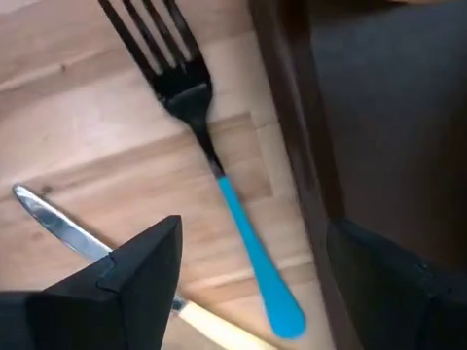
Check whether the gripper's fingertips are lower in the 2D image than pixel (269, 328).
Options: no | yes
no
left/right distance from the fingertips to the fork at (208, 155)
Left: 0.020 m.
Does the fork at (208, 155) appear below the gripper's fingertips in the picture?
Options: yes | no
no
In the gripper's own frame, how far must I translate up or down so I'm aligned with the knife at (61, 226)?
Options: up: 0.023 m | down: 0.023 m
down: 0.023 m
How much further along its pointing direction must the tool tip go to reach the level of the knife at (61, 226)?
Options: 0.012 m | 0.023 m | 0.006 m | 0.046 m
0.046 m
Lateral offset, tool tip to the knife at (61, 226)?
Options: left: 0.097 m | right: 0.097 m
left: 0.097 m
